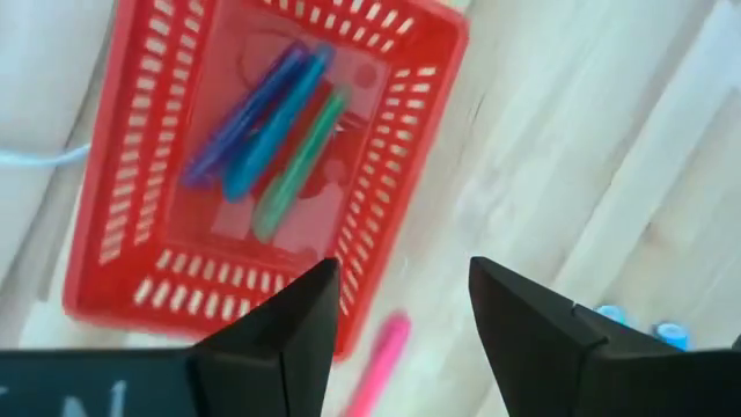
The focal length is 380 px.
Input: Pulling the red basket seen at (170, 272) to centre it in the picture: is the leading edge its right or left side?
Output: right
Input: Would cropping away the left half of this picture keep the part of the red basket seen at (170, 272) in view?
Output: no
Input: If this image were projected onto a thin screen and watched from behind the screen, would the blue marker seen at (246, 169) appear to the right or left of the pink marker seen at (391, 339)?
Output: right
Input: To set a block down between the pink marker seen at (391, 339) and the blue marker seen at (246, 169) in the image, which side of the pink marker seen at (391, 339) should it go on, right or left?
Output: left
